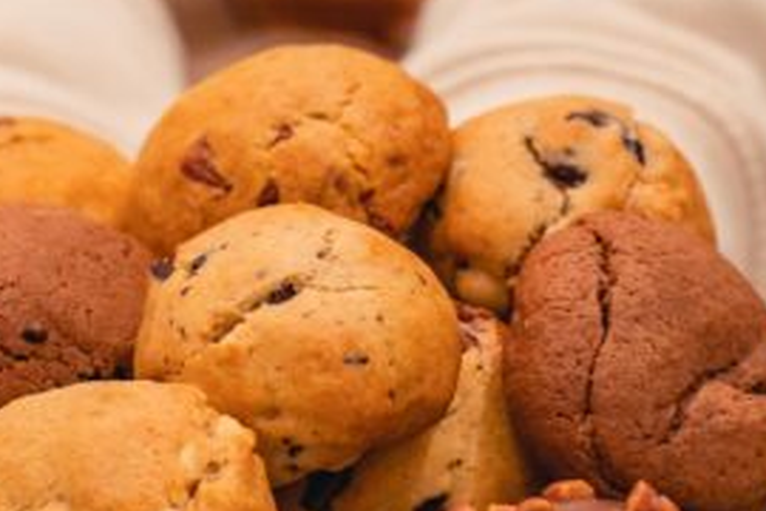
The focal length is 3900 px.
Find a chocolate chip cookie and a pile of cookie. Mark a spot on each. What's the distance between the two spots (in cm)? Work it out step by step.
Chocolate chip cookie: pixel (304, 333), depth ≈ 59.5 cm
Pile of cookie: pixel (310, 404), depth ≈ 59.4 cm
Difference across the image ≈ 1.1 cm
Depth difference = 59.5 - 59.4 = 0.1 cm
Distance = √(difference across the image² + depth difference²) = √(1.1² + 0.1²) = 1.1 cm
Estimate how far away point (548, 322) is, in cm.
60.9
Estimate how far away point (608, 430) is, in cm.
60.2
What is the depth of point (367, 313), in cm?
59.9
